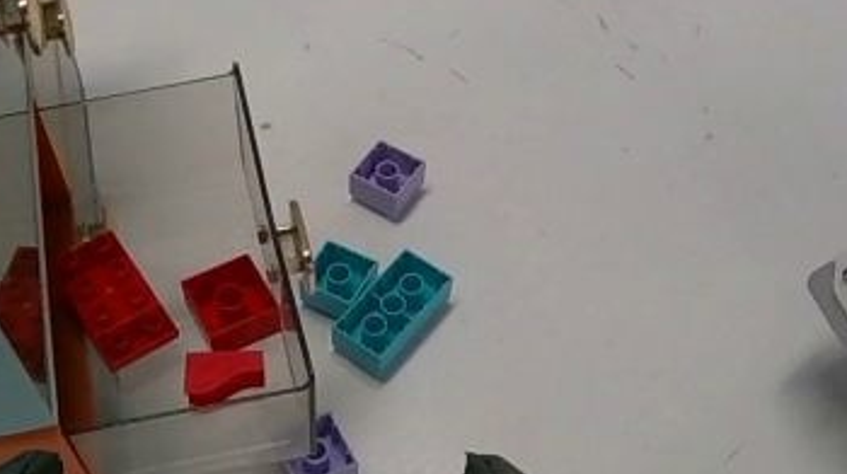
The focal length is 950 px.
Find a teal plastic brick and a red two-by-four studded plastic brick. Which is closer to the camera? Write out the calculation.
Teal plastic brick: at (383, 327), depth ~ 48.8 cm
Red two-by-four studded plastic brick: at (102, 284), depth ~ 40.5 cm
Depths: 40.5 < 48.8
Closer to the camera: red two-by-four studded plastic brick
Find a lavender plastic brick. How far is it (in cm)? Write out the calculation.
Pixel: (388, 177)
Edge pixels: (371, 209), (403, 152)
Span in the image = sqrt((403 - 371)**2 + (209 - 152)**2) = 65 px
True span ~ 3.8 cm
Distance from the camera = focal length * true span / span in the image = 950 * 3.8 / 65 = 55.5 cm
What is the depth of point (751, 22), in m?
0.614
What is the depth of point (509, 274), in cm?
52.6
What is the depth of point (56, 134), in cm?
43.5
